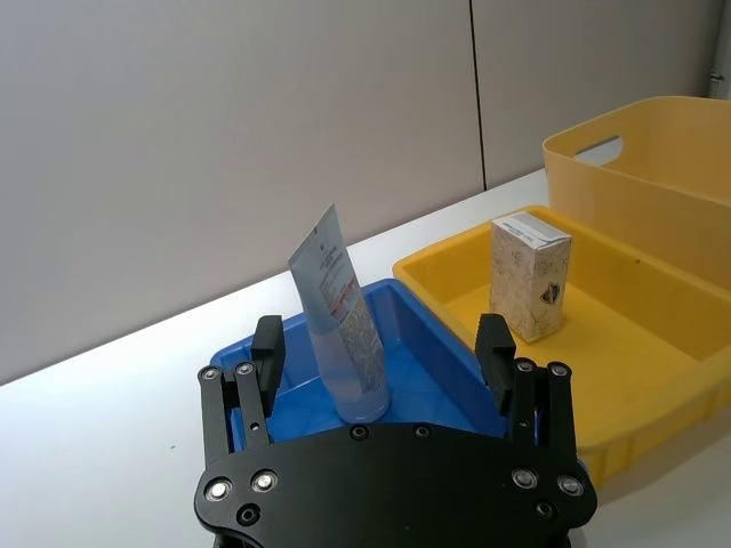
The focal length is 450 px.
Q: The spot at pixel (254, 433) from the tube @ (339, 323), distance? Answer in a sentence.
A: Going straight from the spot at pixel (254, 433) to the tube @ (339, 323) covers 14.5 centimetres.
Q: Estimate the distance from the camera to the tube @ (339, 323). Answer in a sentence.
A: From where the picture was taken, the tube @ (339, 323) is about 27.6 centimetres away.
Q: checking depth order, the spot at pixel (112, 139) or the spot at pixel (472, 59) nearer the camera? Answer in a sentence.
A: Between the spot at pixel (112, 139) and the spot at pixel (472, 59), the one more in the foreground is the spot at pixel (112, 139).
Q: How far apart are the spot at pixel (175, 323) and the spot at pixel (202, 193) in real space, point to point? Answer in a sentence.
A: The vector from the spot at pixel (175, 323) to the spot at pixel (202, 193) has a length of 15.2 centimetres.
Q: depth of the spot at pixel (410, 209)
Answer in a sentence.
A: The spot at pixel (410, 209) has a depth from the camera of 63.0 centimetres.
